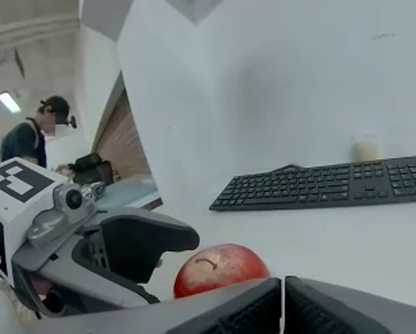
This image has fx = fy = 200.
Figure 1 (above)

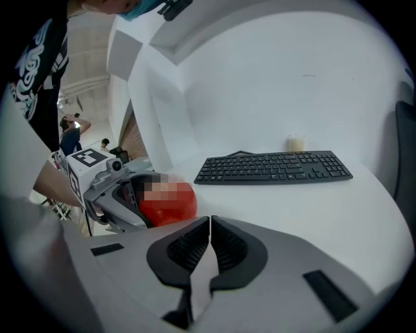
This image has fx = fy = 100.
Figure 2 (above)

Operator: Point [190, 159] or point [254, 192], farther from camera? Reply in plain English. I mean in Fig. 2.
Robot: Looking at point [190, 159] and point [254, 192], the one further back is point [190, 159].
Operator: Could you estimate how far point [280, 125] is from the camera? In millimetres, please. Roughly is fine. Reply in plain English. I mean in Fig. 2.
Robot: Relative to the camera, point [280, 125] sits at a depth of 306 mm.
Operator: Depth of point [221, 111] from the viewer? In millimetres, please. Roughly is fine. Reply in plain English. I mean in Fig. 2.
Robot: The photo places point [221, 111] at a depth of 425 mm.
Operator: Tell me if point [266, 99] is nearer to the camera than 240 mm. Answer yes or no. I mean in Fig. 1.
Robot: no
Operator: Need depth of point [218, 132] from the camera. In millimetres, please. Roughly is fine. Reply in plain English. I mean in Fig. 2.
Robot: Looking through the camera, point [218, 132] is about 490 mm away.
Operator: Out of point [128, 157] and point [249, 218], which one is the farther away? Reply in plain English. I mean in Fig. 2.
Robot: Measured from the camera, the farther of point [128, 157] and point [249, 218] is point [128, 157].
